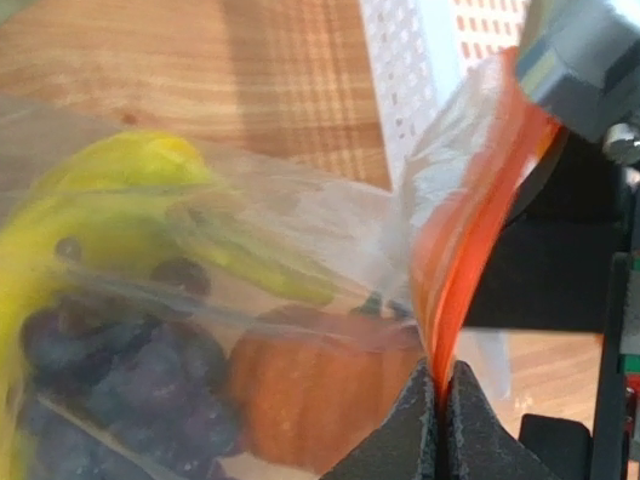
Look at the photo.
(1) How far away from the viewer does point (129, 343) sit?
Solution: Roughly 26.2 centimetres.
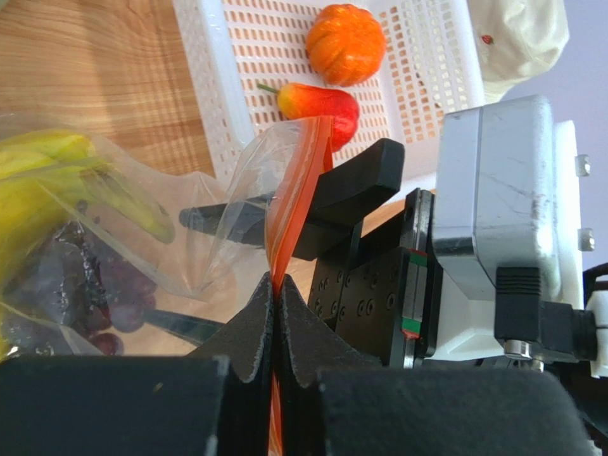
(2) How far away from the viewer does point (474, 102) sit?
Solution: Roughly 47.5 centimetres.
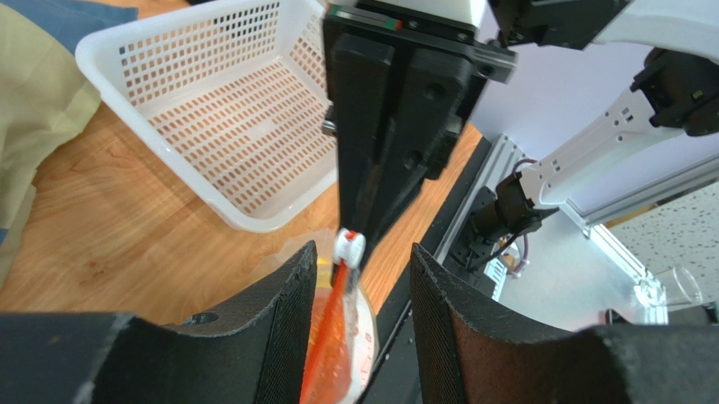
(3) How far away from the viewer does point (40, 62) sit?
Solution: Roughly 33.2 centimetres.
